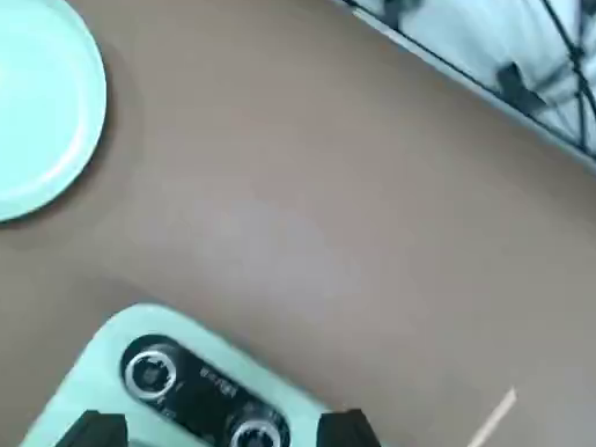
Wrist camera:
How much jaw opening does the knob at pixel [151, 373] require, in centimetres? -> It's about 3.3 cm across.
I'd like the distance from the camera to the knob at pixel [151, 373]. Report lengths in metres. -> About 0.297 m.
